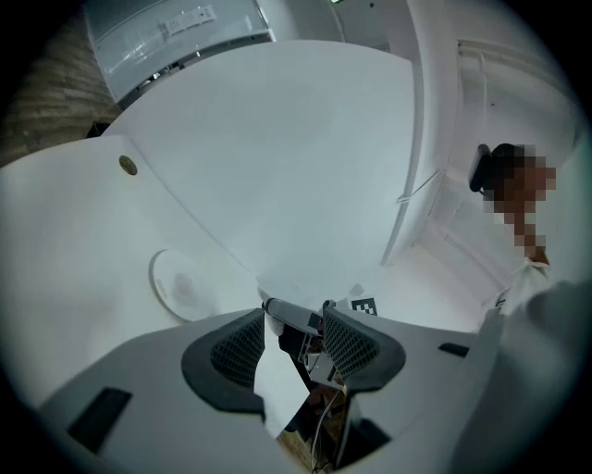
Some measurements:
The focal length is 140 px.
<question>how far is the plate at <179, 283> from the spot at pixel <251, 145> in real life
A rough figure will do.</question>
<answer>436 mm</answer>
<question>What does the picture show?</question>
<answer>A fisheye view past a gripper's dark, textured fingers shows pale tabletops with a round white item on one, and a person with a blurred face off to the right.</answer>
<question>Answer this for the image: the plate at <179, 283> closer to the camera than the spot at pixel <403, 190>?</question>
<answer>Yep</answer>
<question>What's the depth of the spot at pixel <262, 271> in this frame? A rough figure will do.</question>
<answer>776 mm</answer>
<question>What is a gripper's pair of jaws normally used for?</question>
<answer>They are used for grasping and holding objects.</answer>
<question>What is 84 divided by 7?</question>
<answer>84 divided by 7 is 12.</answer>
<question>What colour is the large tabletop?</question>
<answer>White or pale grey.</answer>
